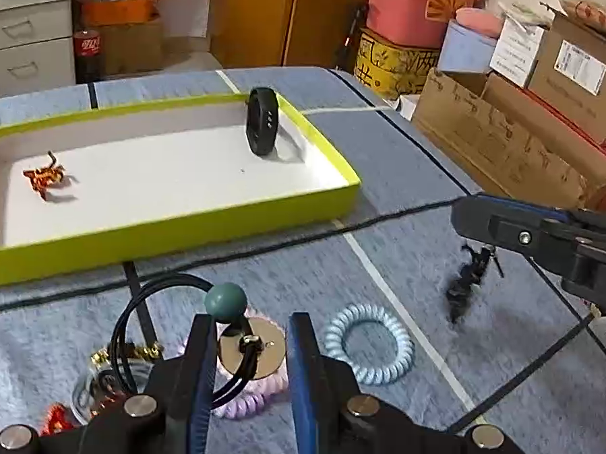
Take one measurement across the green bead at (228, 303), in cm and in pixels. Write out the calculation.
True span ≈ 1.3 cm
Edge pixels: (205, 303), (247, 303)
Apparent span = 247 - 205 = 42 px
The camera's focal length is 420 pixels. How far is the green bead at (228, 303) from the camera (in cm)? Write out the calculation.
Distance = focal length × true span / apparent span = 420 × 1.3 / 42 = 13.0 cm
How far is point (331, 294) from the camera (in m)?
0.260
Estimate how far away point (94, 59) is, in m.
1.439
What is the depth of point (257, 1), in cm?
123.4
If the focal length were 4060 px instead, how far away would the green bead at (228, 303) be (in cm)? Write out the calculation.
Distance = focal length × true span / apparent span = 4060 × 1.3 / 42 = 125.7 cm
